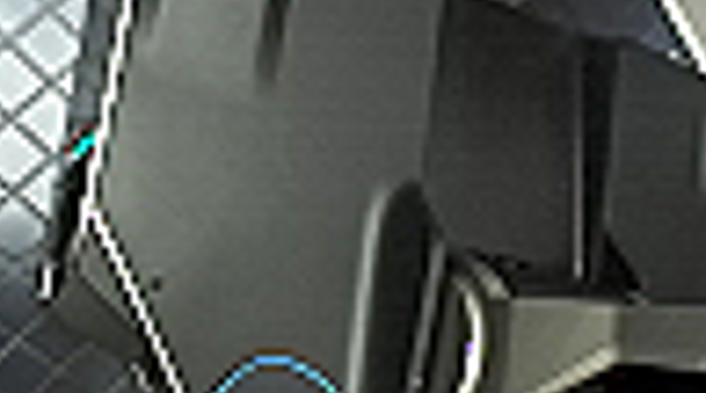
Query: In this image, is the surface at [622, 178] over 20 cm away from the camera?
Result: yes
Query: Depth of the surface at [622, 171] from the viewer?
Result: 60 cm
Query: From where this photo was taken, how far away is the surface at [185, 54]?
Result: 45 cm
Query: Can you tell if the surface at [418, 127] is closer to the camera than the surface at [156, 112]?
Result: no
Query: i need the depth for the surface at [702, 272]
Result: 63 cm
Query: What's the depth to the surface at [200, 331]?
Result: 42 cm
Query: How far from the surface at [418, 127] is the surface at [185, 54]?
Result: 18 cm
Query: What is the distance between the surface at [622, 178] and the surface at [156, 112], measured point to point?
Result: 41 cm
